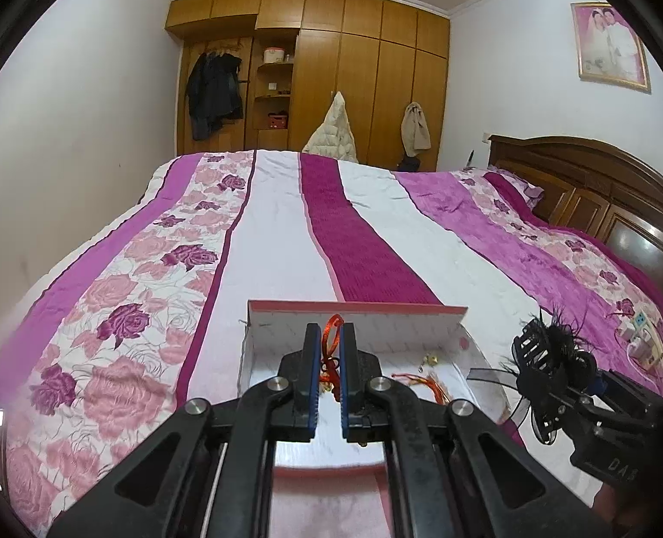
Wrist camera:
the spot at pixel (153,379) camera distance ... 23 centimeters
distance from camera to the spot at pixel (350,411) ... 7 centimeters
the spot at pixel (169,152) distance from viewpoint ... 236 centimeters
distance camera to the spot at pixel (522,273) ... 59 centimeters
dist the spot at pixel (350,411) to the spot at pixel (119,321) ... 38 centimeters
